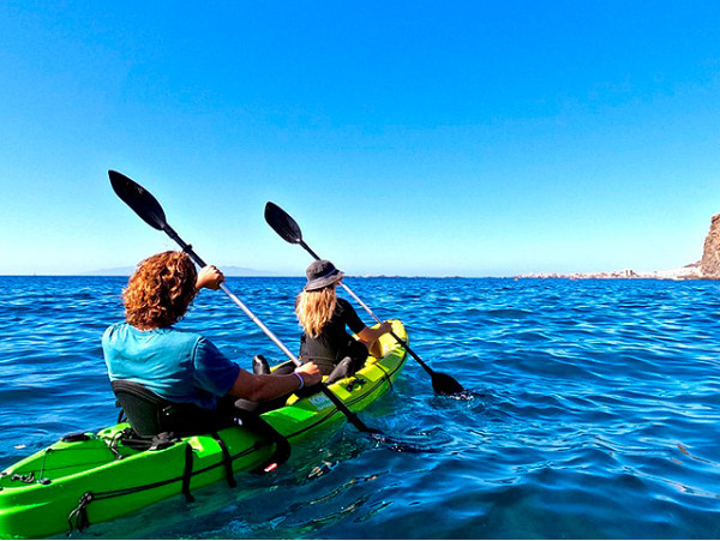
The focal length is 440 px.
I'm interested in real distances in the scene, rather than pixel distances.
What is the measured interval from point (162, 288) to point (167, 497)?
1.60m

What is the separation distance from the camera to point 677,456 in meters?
4.33

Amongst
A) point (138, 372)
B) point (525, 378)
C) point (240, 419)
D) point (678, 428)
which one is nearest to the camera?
point (138, 372)

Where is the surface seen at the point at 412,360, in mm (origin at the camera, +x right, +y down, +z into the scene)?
(1157, 1996, 9648)

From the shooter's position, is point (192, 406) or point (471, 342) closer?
point (192, 406)

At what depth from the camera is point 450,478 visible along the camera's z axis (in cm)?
396

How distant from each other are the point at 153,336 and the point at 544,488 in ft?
11.1

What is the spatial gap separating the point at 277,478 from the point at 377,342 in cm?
391

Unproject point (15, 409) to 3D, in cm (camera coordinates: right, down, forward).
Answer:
(-462, 186, 582)

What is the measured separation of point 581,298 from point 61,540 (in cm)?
2981

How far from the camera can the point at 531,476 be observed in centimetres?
391

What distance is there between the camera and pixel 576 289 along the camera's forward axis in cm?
4278

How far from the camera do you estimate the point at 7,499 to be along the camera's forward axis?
262 centimetres

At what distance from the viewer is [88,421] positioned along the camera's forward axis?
5.47m

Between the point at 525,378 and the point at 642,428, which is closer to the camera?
the point at 642,428

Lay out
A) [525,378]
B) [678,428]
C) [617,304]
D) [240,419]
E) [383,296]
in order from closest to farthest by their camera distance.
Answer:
[240,419], [678,428], [525,378], [617,304], [383,296]

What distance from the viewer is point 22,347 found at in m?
9.93

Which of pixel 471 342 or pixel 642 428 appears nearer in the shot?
pixel 642 428

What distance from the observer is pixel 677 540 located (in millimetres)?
2996

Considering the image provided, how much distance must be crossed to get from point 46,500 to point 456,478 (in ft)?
10.3

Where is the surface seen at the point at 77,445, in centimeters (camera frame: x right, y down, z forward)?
(-218, 135, 336)

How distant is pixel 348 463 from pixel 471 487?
1.22m

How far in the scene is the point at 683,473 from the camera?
397 cm
